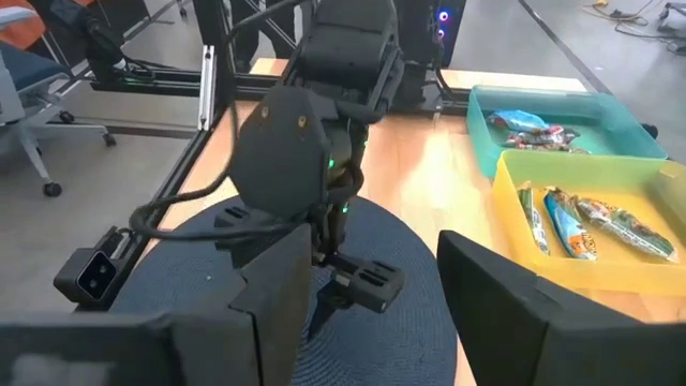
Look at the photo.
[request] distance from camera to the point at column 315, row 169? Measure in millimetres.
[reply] Roughly 198 mm
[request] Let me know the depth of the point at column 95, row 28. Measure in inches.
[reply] Roughly 23.4 in
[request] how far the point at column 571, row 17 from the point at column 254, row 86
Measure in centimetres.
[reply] Roughly 415.3 cm
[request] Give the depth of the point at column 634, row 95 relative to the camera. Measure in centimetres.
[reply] Roughly 249.4 cm
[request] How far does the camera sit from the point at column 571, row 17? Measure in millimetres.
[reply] Roughly 3545 mm
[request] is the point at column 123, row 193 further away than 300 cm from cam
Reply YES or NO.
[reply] NO
